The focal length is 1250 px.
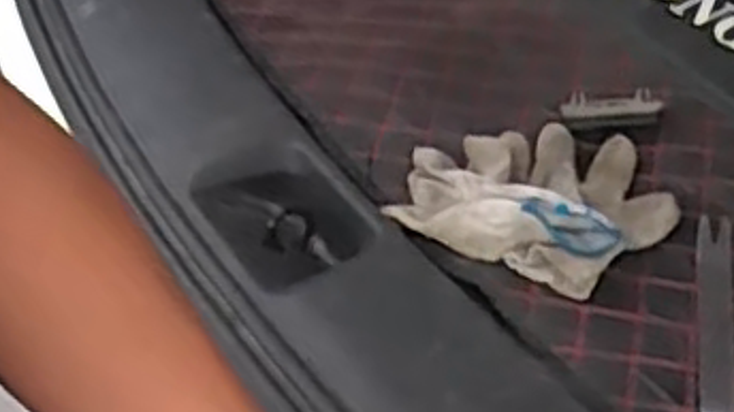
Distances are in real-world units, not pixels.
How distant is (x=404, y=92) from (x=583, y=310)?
270 millimetres

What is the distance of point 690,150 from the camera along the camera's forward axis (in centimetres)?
93.2

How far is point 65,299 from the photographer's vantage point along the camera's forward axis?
0.44 metres

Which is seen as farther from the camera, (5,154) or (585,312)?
(585,312)

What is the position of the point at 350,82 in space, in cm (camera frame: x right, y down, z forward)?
(-1.3, -10.1, 102.5)

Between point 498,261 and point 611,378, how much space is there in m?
0.12

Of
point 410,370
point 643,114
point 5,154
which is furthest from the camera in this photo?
point 643,114

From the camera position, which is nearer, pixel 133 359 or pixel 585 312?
pixel 133 359

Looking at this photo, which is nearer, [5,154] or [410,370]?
[5,154]

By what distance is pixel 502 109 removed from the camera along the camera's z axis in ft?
3.19

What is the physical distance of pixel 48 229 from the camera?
0.43 metres

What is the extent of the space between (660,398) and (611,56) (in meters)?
0.35

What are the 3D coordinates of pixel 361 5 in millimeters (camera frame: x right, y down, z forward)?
(-5, -179, 1124)

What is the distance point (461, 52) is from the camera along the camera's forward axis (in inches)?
41.81

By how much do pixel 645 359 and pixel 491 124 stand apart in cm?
24.9

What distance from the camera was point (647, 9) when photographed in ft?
3.50

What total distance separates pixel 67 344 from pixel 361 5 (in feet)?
2.37

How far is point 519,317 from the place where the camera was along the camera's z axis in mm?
816

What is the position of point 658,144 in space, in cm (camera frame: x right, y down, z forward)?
(21.8, -4.6, 93.5)

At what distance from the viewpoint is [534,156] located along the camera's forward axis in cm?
91.4

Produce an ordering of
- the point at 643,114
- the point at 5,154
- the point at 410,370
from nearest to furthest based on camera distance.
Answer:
the point at 5,154
the point at 410,370
the point at 643,114

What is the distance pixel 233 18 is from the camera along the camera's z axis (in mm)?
1106

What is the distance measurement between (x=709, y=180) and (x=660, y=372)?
187 mm
